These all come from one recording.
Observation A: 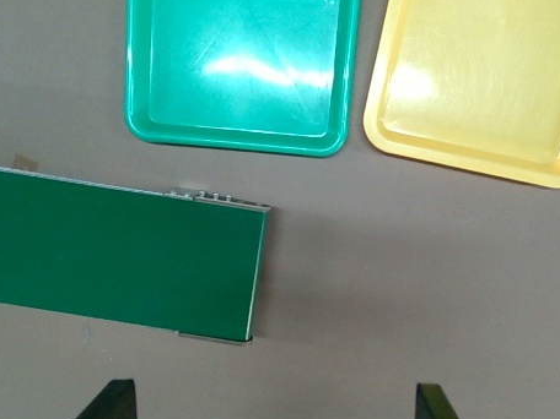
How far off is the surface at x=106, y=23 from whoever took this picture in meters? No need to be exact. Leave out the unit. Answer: 0.56
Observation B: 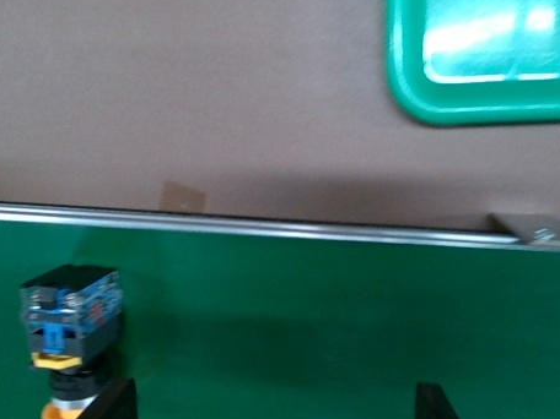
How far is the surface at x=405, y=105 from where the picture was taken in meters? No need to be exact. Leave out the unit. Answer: 0.24
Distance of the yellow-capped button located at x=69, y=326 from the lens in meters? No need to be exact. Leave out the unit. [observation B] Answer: 0.22
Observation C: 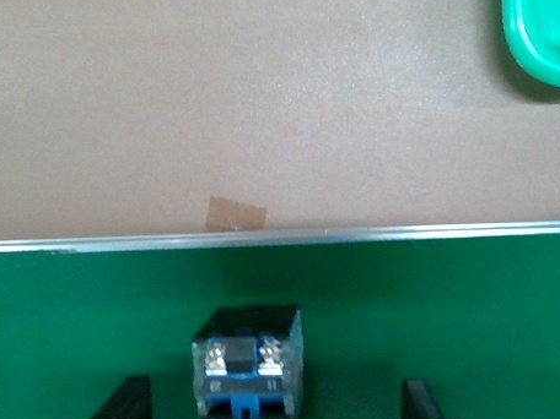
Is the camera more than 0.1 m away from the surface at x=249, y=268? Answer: yes
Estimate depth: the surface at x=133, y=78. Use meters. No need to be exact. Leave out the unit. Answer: 0.24
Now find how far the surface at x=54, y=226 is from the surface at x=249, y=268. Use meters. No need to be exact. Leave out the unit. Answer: 0.14
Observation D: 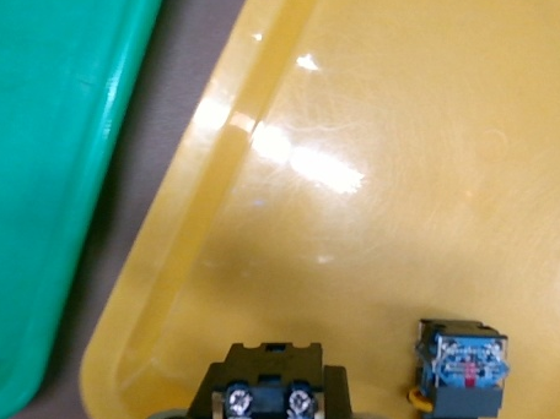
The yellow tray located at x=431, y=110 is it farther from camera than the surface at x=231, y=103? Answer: yes
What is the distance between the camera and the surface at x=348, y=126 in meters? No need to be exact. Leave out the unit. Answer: 0.23
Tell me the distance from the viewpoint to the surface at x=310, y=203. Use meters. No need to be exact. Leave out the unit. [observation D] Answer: 0.23
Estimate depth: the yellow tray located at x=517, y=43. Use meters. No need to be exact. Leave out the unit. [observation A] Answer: 0.52
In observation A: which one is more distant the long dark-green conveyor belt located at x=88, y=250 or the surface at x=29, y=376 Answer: surface at x=29, y=376
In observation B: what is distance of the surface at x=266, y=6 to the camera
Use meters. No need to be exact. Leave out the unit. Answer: 0.28
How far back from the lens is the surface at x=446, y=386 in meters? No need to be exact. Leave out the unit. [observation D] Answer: 0.21
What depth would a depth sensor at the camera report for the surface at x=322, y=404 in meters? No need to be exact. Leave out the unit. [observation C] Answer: 0.17
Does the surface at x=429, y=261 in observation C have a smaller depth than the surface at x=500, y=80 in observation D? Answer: yes
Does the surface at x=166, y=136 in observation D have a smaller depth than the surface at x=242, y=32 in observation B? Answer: yes
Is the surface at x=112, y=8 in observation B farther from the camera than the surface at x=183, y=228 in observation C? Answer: yes
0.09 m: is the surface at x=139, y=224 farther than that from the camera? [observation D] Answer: yes
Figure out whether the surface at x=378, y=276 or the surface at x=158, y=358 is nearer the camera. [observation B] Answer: surface at x=378, y=276
